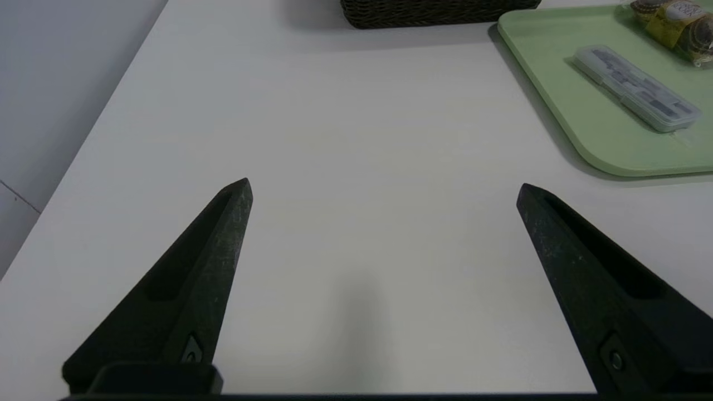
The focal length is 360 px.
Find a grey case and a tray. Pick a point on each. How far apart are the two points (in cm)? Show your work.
Grey case: at (634, 87), depth ≈ 32.0 cm
Tray: at (590, 128), depth ≈ 30.6 cm
Difference in the image plane ≈ 6.4 cm
Depth difference = 32.0 − 30.6 = 1.4 cm
Distance = √(difference in the image plane² + depth difference²) = √(6.4² + 1.4²) = 6.6 cm
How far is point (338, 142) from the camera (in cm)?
30.8
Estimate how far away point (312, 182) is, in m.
0.279
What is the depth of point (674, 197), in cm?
25.9
